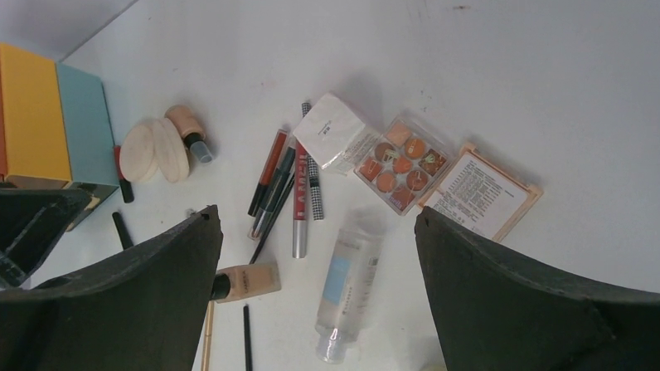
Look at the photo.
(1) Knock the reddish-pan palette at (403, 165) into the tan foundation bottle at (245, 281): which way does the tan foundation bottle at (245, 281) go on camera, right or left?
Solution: left
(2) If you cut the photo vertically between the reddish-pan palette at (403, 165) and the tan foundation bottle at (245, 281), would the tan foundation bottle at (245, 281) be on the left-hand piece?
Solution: yes
